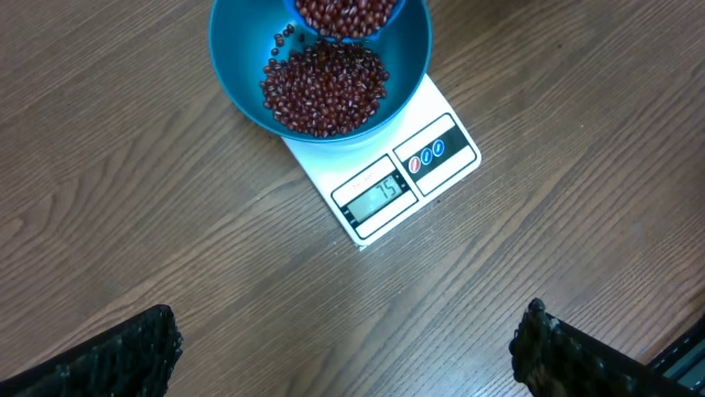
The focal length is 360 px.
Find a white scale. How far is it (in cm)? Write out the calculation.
Pixel: (380, 174)
Opposite edges: (321, 195), (450, 107)
Apparent size = √((450 - 321)² + (195 - 107)²) = 156 px
Real size ≈ 15.4 cm
Distance from the camera = focal length × real size / apparent size = 360 × 15.4 / 156 = 35.5 cm
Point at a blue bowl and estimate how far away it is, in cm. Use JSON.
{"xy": [246, 21], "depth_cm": 30.2}
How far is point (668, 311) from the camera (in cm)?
36.4
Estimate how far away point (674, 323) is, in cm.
36.3
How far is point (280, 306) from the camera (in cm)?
35.0
